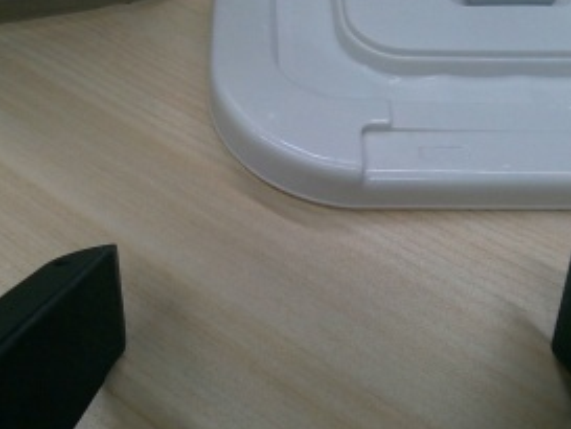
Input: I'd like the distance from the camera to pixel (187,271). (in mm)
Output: approximately 106 mm
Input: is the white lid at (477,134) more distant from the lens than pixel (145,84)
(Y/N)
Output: N
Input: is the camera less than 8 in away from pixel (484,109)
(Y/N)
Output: Y
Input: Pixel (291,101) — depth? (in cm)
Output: approximately 11.1 cm
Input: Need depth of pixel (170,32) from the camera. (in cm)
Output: approximately 14.4 cm
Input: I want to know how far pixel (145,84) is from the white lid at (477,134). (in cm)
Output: approximately 9.2 cm
